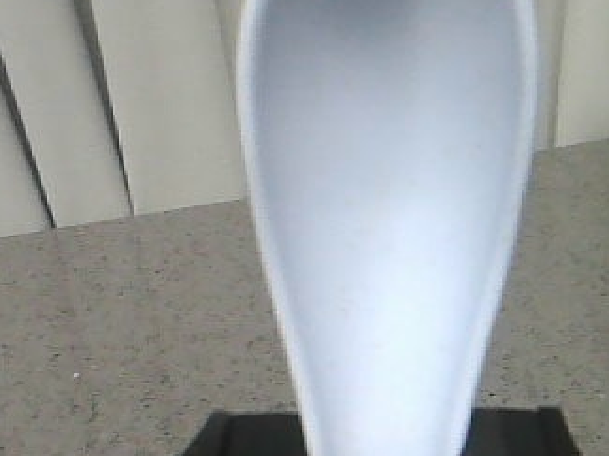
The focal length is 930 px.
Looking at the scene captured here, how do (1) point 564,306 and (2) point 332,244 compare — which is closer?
(2) point 332,244

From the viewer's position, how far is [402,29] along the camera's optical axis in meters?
0.115

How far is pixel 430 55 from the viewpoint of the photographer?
0.116 metres

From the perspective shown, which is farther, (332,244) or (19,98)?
(19,98)

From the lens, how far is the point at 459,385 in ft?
0.339

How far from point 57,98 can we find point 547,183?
1.243 feet

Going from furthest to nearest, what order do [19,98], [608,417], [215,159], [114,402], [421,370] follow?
[215,159] > [19,98] > [114,402] > [608,417] > [421,370]

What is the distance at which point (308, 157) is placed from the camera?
119mm

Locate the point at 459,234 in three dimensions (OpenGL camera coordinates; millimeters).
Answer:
(20, -1, -116)

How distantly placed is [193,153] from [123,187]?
6.0 centimetres

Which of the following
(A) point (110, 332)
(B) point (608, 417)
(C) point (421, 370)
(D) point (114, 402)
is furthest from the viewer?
(A) point (110, 332)

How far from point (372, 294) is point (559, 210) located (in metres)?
0.616

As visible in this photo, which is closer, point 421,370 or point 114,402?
point 421,370

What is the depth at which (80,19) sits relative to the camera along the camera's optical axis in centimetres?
67.0

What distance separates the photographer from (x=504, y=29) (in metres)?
0.113

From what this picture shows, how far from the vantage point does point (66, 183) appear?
0.723 meters

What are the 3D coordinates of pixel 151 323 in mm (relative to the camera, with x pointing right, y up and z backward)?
(-101, -64, -630)

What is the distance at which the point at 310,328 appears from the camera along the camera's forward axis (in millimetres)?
110

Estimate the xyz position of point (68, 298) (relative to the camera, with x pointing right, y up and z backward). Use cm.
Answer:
(-16.3, -4.9, -66.2)

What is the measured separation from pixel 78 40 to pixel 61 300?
7.18 inches

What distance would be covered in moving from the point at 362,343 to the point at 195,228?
2.037 feet

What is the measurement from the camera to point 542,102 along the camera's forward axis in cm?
76.8

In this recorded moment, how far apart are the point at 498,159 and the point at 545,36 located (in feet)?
2.182
